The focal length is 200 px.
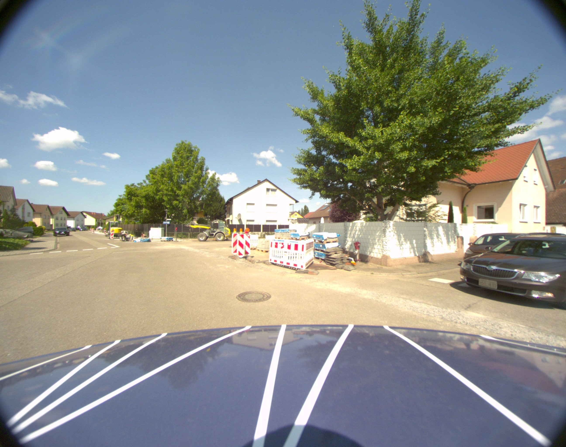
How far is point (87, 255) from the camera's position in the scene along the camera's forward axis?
11532 mm

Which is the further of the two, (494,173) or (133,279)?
(494,173)

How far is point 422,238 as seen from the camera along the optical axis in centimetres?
957

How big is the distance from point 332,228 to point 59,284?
11614 mm

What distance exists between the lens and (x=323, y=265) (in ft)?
31.7

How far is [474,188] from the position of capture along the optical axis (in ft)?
51.5

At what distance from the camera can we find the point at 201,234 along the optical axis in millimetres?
22469

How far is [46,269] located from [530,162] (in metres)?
30.3

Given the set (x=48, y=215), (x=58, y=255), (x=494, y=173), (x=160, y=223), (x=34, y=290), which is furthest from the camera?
(x=48, y=215)

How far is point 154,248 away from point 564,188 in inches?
1731

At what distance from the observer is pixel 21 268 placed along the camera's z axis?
7880 mm

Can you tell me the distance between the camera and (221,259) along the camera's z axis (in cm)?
1031

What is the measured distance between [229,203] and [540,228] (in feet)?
133

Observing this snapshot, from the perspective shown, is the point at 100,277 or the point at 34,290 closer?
the point at 34,290

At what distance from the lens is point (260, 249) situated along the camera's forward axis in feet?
44.7

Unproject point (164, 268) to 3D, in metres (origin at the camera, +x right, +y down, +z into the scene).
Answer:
(-4.68, 1.68, 7.75)

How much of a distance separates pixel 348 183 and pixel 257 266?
5.51 m

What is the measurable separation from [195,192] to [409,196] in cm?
2707

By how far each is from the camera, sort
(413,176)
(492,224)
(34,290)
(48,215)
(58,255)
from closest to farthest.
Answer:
(34,290), (413,176), (58,255), (492,224), (48,215)

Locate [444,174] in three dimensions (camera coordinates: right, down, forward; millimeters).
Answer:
(6219, -1984, 7703)

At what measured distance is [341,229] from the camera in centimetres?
1146

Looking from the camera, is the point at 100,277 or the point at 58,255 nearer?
the point at 100,277

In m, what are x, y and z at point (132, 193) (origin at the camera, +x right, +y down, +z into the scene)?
(-21.24, -4.50, 27.75)
